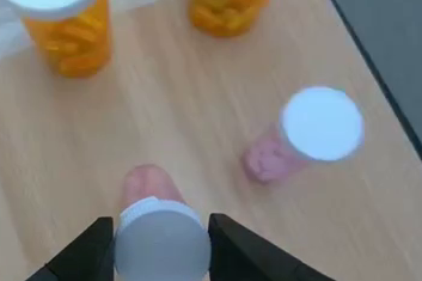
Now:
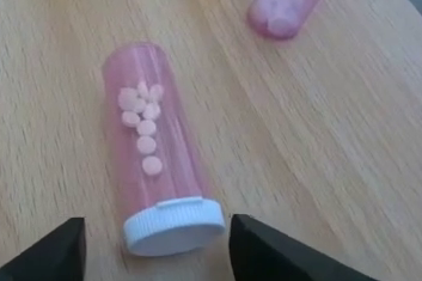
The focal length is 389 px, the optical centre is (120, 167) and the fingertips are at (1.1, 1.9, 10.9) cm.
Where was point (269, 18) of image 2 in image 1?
[261, 171]
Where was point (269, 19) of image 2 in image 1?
[261, 172]
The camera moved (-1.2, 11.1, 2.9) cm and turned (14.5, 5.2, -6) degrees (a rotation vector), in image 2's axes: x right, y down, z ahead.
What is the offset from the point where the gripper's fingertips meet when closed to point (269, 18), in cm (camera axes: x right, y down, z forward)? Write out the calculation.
Same point in image 1: (261, 171)
Lens distortion: small
Without the rotation = (261, 171) rotated by (-14.5, -5.2, 6) degrees = (220, 284)
Shift in y = 284 − 18 = 266 px
Pixels from centre = 284 − 167 = 117 px
Depth = (focal length × move down − pixels from centre × move ahead) ÷ shift = (389 × 11.1 − 117 × 2.9) ÷ 266 = (4317.9 − 339.3) ÷ 266 = 3978.6 ÷ 266 = 15.0 cm
Right of the camera = (x − centre x) × depth ÷ focal length = (269 − 120) × 15.0 ÷ 389 = 5.7 cm
Down from the camera = (y − centre y) × depth ÷ focal length = (18 − 167) × 15.0 ÷ 389 = -5.7 cm
From the fingertips = (right, down, depth) − fingertips = (5.7, -5.7, 15.0) − (1.1, 1.9, 10.9) = (4.6, -7.6, 4.1) cm
Between the fingers? no
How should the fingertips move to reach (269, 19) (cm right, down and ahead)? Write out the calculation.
Same point in image 1: (261, 172)
Lens distortion: small
Without the rotation = (261, 172) rotated by (-14.5, -5.2, 6) degrees = (220, 285)
Shift in y = 285 − 19 = 266 px
Pixels from centre = 285 − 167 = 118 px
Depth = (focal length × move down − pixels from centre × move ahead) ÷ shift = (389 × 11.1 − 118 × 2.9) ÷ 266 = (4317.9 − 342.2) ÷ 266 = 3975.7 ÷ 266 = 14.9 cm
Right of the camera = (x − centre x) × depth ÷ focal length = (269 − 120) × 14.9 ÷ 389 = 5.7 cm
Down from the camera = (y − centre y) × depth ÷ focal length = (19 − 167) × 14.9 ÷ 389 = -5.7 cm
From the fingertips = (right, down, depth) − fingertips = (5.7, -5.7, 14.9) − (1.1, 1.9, 10.9) = (4.6, -7.6, 4.0) cm
Between the fingers? no
